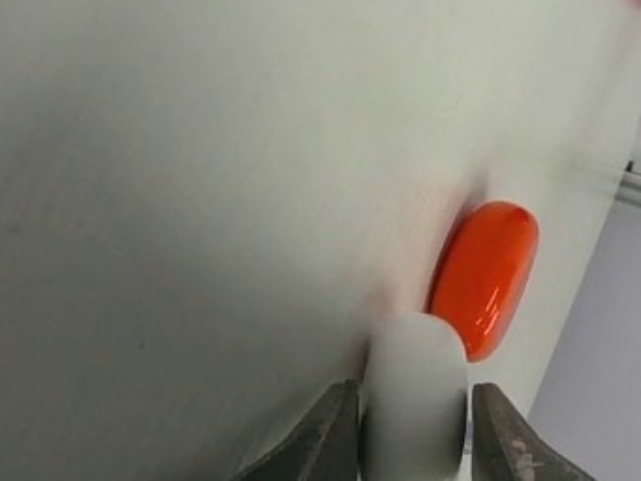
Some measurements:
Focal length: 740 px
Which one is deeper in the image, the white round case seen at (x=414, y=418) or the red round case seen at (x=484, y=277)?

the red round case

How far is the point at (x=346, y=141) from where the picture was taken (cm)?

approx. 12.0 cm

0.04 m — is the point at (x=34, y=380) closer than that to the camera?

nope

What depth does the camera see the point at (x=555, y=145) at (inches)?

approx. 12.2 in

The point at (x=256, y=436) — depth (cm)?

approx. 12.6 cm

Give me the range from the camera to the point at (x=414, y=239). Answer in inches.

approx. 6.8 in

